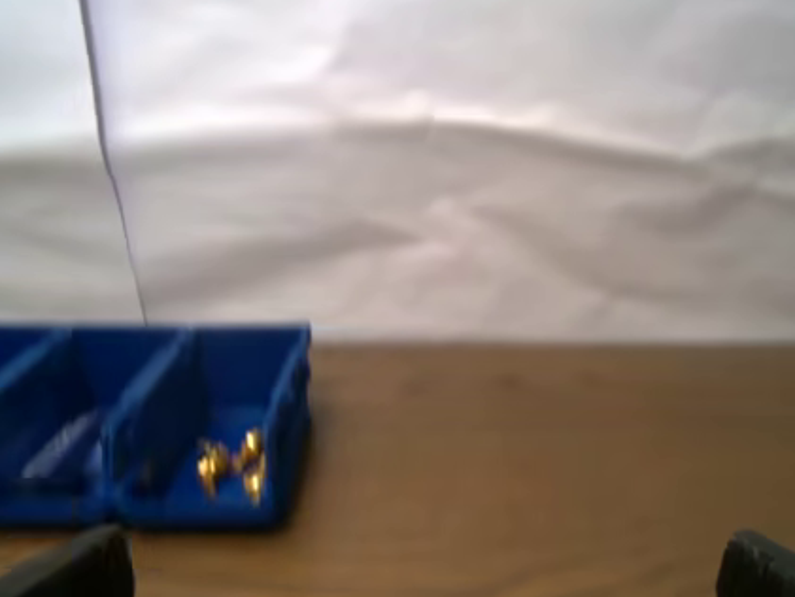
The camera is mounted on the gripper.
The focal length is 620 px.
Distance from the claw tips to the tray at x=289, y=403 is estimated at thirteen inches.
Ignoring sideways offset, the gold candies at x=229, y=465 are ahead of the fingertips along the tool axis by eleven inches.
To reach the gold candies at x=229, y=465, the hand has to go left.
